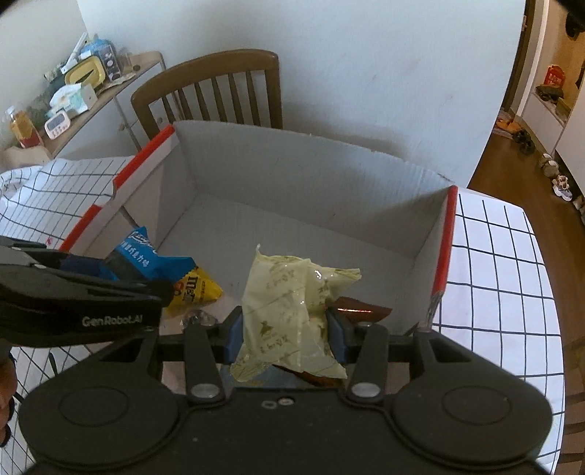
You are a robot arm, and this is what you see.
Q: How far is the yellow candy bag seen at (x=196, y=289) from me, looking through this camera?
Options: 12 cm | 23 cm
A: 23 cm
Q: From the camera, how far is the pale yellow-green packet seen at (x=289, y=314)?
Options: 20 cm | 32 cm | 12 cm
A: 12 cm
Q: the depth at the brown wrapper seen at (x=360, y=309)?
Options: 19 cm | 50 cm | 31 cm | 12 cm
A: 19 cm
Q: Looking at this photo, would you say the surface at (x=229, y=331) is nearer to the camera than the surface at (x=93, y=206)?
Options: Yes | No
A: Yes
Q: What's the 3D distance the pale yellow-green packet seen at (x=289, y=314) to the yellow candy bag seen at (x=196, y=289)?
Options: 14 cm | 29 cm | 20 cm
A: 14 cm
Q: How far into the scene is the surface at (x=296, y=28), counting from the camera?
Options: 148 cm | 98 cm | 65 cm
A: 65 cm
